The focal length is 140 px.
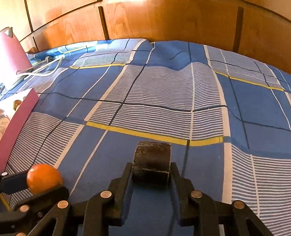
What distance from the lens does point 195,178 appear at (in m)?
0.110

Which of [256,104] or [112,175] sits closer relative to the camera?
[112,175]

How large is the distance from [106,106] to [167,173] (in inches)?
5.34

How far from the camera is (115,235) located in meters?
0.081

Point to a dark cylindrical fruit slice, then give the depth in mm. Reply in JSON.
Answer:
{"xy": [152, 164], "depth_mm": 98}

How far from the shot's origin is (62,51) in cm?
44.2

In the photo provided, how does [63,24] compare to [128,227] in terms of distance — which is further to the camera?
[63,24]

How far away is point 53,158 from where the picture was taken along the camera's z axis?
0.455 feet

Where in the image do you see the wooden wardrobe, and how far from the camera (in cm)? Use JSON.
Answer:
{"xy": [165, 11], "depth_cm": 30.4}

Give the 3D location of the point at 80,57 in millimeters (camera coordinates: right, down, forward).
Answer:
(-184, -174, 354)

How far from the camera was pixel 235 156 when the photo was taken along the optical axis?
4.22 inches

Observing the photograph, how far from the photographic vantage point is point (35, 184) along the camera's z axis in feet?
0.280

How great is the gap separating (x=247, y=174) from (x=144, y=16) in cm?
41.5

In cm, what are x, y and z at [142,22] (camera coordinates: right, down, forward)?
(-0.9, -27.1, 34.1)

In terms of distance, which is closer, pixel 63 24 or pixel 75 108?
pixel 75 108

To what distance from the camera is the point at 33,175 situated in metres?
0.090

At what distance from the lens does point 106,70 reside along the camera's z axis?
27.8 cm

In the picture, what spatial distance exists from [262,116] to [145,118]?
0.165m

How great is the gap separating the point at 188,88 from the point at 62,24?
0.501m
